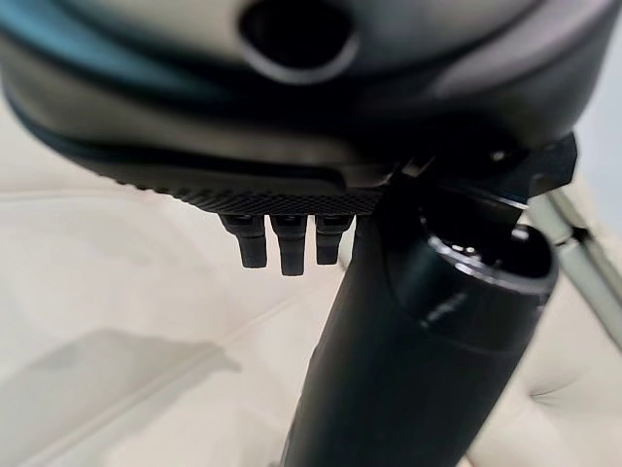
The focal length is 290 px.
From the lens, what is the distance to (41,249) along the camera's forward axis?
21.8 cm

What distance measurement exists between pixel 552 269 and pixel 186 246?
0.979 ft

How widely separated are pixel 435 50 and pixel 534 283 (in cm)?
4.9

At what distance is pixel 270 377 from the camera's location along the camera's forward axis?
0.968 ft

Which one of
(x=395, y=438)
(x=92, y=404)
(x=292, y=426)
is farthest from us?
(x=92, y=404)

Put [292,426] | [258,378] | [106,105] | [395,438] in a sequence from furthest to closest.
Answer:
[258,378], [292,426], [395,438], [106,105]

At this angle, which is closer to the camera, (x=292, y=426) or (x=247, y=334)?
(x=292, y=426)

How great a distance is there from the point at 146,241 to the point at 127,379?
0.12m

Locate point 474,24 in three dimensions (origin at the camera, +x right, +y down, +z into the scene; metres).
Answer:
(0.022, -0.032, 0.043)

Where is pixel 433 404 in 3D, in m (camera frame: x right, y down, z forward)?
(0.027, 0.039, 0.072)

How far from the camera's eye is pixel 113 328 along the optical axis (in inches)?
8.95

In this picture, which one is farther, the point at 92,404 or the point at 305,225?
the point at 92,404

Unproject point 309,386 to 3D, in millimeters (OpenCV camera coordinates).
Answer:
(-5, 46, 96)

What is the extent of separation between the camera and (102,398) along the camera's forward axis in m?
0.21

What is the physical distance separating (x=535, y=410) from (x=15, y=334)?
776 millimetres

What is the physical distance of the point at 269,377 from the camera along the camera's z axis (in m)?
0.29

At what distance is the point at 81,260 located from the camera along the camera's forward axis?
0.23 metres

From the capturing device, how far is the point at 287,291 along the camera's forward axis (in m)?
0.35

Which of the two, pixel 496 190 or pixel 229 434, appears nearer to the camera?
pixel 496 190

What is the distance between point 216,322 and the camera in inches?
11.12

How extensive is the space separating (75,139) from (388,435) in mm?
97

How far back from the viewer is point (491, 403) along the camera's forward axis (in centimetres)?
7.4

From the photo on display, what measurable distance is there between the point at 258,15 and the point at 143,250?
0.28 m
